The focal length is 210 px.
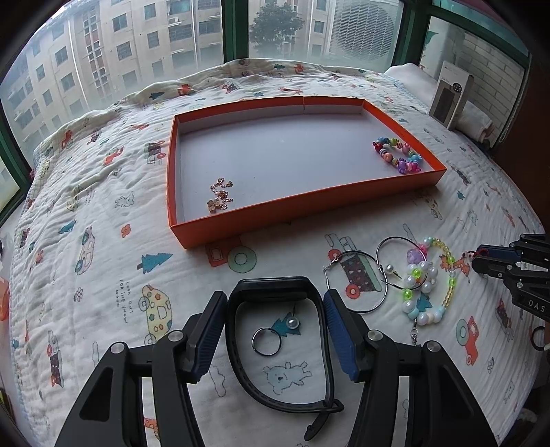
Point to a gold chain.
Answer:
[220, 196]

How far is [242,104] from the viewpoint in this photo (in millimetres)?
240

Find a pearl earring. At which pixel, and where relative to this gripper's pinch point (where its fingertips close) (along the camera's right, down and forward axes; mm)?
[292, 322], offset (11, 16, -8)

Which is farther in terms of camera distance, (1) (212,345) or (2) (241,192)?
(2) (241,192)

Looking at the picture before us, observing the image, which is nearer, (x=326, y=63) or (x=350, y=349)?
(x=350, y=349)

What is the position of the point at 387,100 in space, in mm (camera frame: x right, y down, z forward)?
(261, -324, 364)

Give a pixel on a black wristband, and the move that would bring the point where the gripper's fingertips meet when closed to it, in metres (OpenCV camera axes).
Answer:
(271, 287), offset (-0.002, -0.009, -0.017)

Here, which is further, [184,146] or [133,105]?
[133,105]

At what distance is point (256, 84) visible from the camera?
0.34 m

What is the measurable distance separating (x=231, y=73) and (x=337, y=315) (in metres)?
0.47

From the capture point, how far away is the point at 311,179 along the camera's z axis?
195 millimetres

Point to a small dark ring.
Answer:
(253, 340)

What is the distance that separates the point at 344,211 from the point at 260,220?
76mm

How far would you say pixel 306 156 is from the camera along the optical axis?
0.705ft

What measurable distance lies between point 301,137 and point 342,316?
220mm

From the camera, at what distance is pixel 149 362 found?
0.198ft

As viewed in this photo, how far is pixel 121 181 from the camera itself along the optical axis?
196 millimetres

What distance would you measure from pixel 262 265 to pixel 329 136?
7.60 inches

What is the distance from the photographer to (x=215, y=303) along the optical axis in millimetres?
100

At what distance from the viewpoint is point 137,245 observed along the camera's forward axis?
153 mm

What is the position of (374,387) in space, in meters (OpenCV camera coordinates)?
(0.030, 0.045, 0.047)
